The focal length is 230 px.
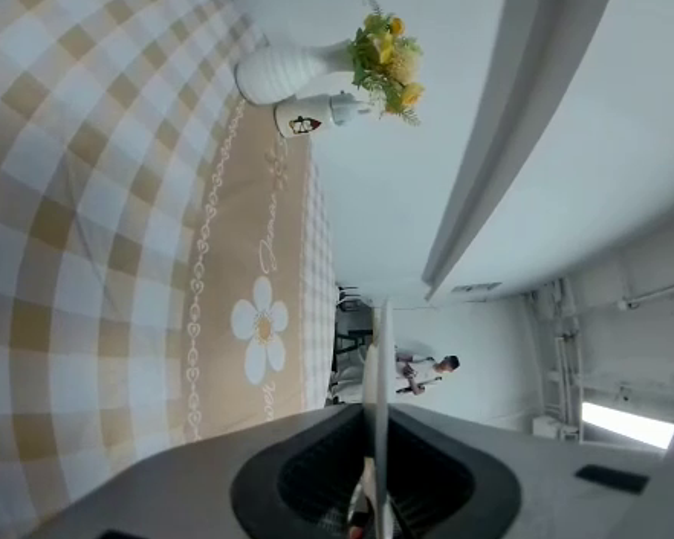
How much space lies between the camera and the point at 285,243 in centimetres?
51.5

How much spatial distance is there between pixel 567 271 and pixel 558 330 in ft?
2.640

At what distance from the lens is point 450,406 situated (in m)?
2.383

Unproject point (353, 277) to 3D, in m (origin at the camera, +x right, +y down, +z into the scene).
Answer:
(0.168, 0.076, 2.321)

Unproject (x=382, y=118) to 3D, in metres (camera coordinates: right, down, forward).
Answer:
(0.143, -0.513, 0.698)

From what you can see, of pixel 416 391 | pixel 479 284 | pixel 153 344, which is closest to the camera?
pixel 153 344

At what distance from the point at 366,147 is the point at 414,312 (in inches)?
96.20

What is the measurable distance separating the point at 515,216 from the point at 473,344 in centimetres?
222.5

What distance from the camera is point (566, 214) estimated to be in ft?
2.825

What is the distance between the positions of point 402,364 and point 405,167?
96.56 inches

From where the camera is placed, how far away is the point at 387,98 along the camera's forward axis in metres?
0.349

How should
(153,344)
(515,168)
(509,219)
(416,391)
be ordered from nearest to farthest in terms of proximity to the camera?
(153,344) → (515,168) → (509,219) → (416,391)

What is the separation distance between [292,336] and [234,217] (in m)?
0.282

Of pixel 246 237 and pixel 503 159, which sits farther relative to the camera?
pixel 503 159

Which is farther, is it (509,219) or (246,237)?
(509,219)

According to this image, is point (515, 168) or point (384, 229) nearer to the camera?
point (515, 168)

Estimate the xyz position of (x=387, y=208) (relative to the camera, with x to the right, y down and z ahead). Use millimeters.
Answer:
(266, -332, 1204)

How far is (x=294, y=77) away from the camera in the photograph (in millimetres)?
341

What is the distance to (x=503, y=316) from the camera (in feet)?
8.457

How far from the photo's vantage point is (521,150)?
0.615 metres

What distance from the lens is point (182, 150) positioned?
9.81 inches

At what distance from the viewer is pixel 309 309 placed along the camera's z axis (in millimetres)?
621

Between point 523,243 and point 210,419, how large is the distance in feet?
5.569
